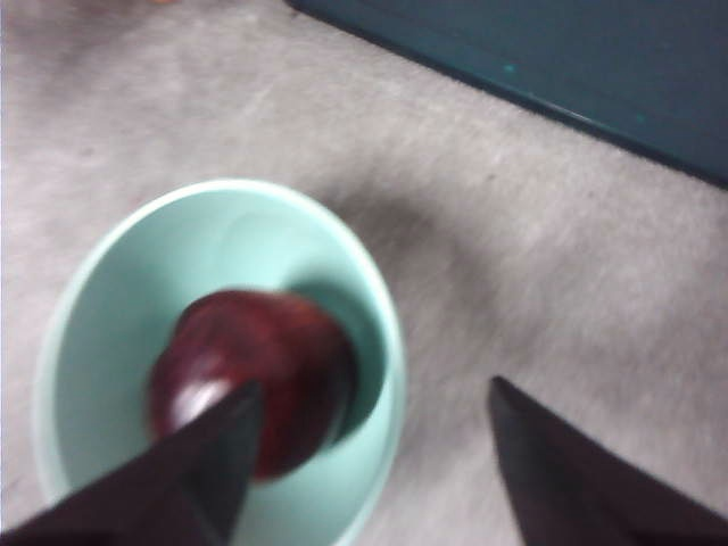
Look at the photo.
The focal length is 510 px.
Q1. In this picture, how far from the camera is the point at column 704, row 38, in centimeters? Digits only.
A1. 17.2

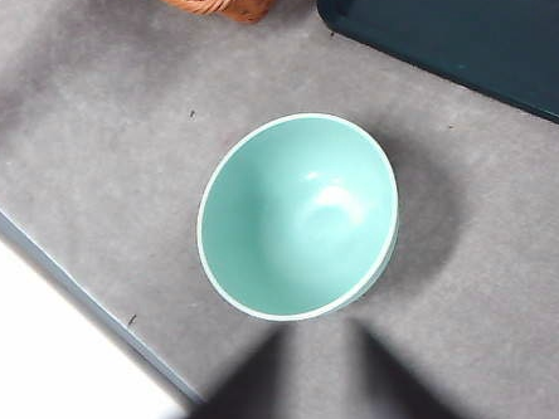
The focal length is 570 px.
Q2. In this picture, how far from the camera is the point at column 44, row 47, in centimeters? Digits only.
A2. 54.2

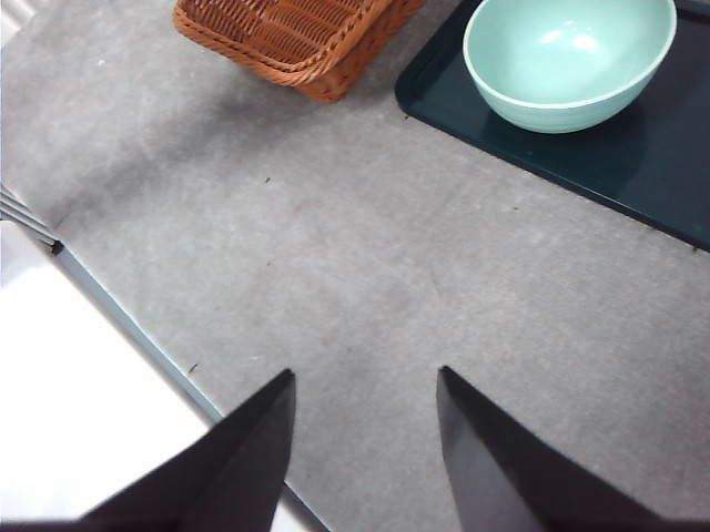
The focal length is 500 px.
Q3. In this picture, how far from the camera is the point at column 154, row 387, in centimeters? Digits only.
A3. 36.3

